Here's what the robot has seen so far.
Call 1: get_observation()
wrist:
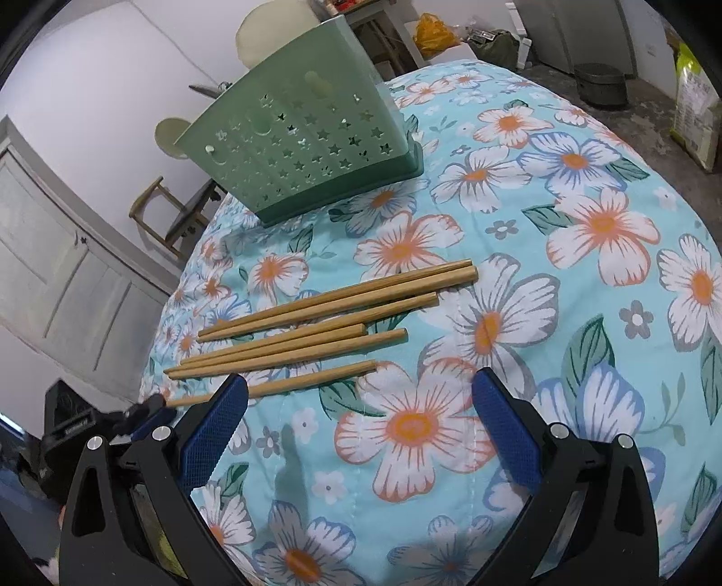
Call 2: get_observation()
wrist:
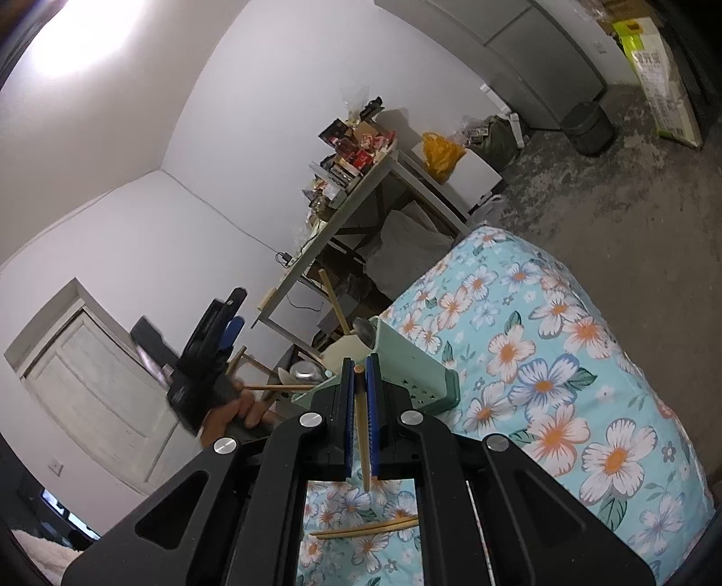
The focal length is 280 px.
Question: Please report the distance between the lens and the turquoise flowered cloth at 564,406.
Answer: 18.2cm

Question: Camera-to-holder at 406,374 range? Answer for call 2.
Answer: 29.2cm

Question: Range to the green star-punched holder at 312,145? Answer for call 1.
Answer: 19.8cm

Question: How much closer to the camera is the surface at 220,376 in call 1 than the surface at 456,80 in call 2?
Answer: 137.3cm

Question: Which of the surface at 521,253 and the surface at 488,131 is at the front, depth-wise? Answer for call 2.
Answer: the surface at 521,253

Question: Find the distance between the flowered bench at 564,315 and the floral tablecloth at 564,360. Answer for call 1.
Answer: 2.0cm

